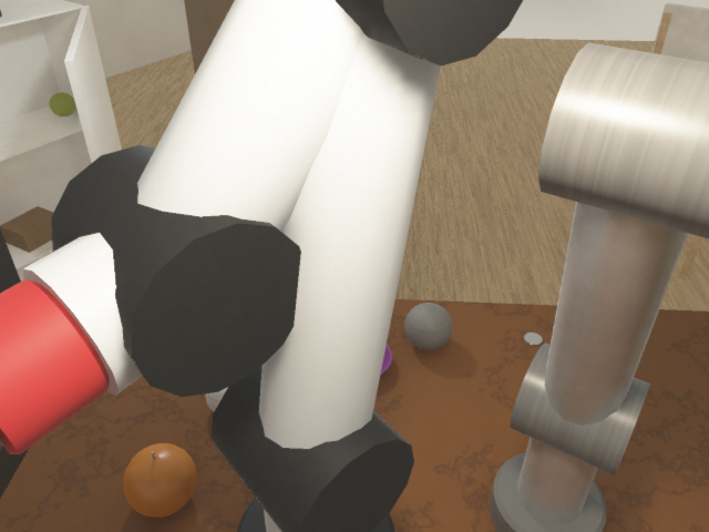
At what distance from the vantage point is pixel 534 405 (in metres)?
0.48

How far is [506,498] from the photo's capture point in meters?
0.57

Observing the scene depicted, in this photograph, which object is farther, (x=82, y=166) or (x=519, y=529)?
(x=82, y=166)

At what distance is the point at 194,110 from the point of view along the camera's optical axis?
303 millimetres

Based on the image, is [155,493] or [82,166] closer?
[155,493]

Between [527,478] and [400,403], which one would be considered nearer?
[527,478]

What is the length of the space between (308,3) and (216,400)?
486 millimetres

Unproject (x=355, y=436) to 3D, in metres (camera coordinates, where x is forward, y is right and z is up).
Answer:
(0.416, 0.000, -0.114)

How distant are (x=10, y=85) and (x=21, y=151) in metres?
0.23

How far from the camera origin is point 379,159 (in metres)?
0.31

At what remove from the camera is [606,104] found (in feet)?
0.91

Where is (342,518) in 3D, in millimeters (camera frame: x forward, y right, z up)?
(429, -8, -174)

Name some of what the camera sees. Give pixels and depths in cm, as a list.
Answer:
- ball (428, 326): 73.7 cm

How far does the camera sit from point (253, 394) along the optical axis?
0.45 metres

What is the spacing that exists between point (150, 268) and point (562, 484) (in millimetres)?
393

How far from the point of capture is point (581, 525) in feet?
1.79

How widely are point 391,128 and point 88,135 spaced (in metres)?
1.01

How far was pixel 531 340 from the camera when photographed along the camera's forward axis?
2.582 ft
